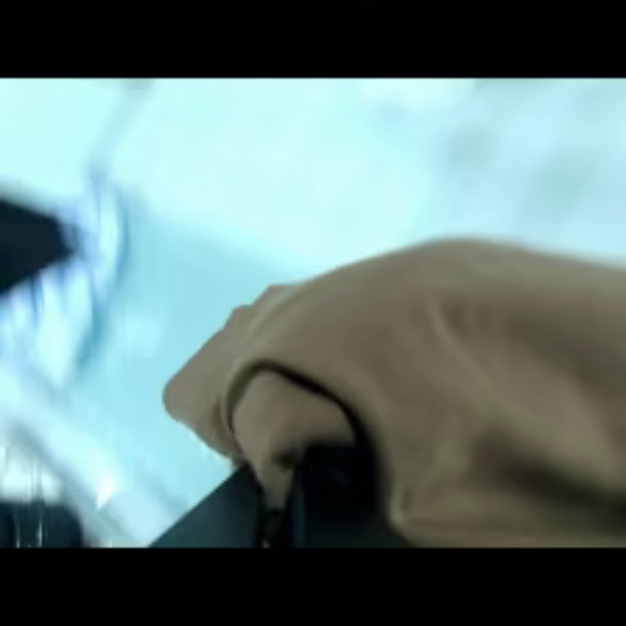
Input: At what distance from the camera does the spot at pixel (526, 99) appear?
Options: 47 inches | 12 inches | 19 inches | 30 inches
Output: 19 inches
